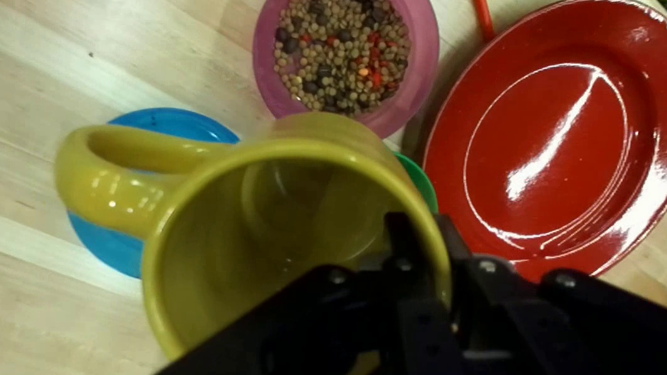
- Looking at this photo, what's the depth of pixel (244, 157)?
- approx. 12.7 centimeters
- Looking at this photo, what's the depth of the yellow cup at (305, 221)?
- approx. 22.7 centimeters
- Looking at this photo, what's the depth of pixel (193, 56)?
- approx. 31.0 centimeters
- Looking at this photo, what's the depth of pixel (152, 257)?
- approx. 13.5 centimeters
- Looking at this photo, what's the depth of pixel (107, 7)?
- approx. 29.0 centimeters
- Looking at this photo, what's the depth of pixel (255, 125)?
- approx. 33.4 centimeters
